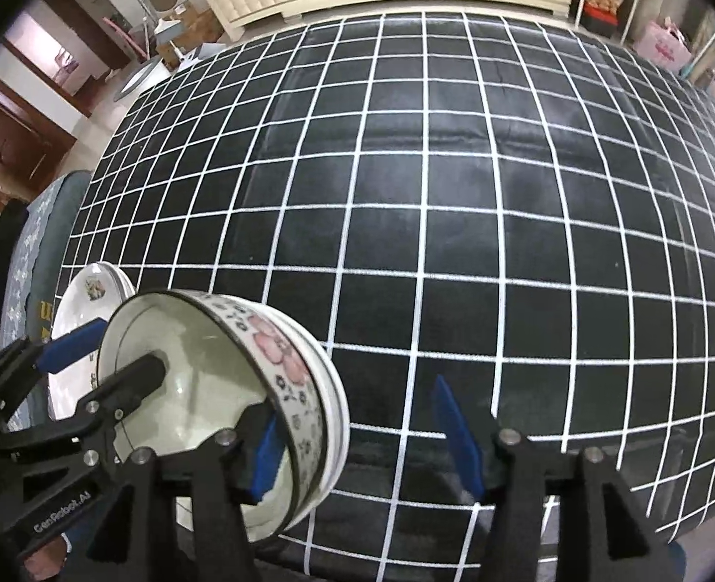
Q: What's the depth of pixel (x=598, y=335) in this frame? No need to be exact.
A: Depth: 15 cm.
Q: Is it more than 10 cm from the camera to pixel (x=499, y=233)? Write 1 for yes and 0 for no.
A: 1
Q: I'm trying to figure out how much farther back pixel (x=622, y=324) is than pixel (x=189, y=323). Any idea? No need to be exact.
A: The gap is 2 cm.
